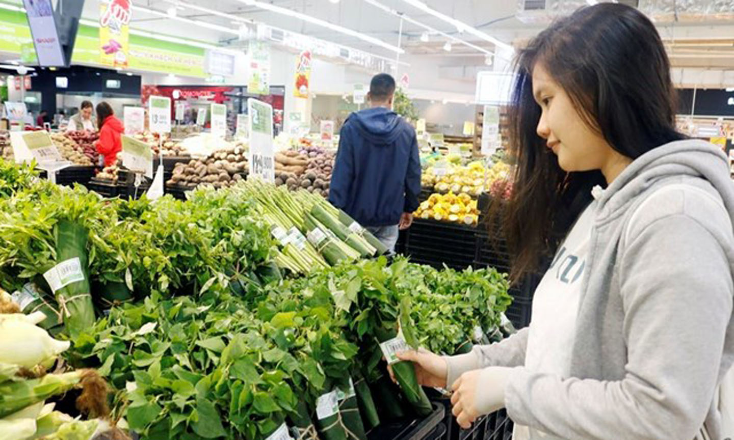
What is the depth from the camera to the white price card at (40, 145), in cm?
334.8
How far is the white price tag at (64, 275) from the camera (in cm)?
143.2
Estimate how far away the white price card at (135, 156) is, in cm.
330.5
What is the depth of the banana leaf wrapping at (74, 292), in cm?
145.5
